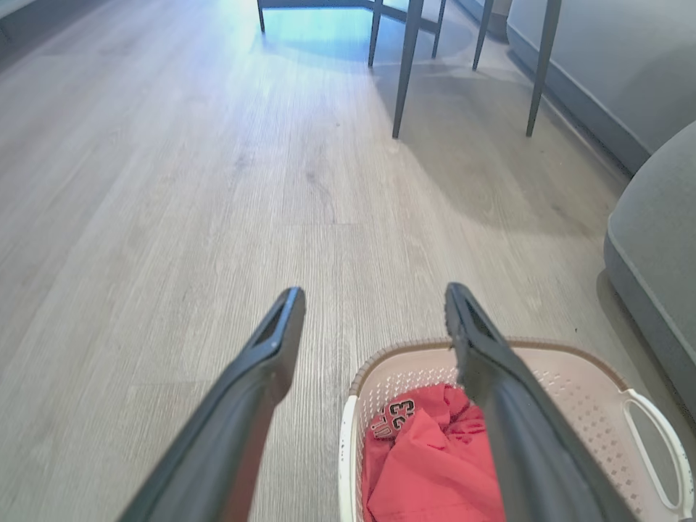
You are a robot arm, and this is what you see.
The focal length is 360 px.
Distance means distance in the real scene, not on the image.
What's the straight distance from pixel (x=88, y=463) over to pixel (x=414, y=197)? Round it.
Roughly 0.68 meters.
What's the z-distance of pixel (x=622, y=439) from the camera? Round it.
Roughly 0.34 meters.
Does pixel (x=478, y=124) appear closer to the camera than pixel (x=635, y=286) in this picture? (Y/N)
N.
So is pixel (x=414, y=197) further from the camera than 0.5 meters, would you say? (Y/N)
Y.
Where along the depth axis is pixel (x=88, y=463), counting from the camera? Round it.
Roughly 0.46 meters.
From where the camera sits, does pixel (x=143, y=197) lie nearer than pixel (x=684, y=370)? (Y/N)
N.
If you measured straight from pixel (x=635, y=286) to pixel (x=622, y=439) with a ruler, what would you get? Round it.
Roughly 0.25 meters.
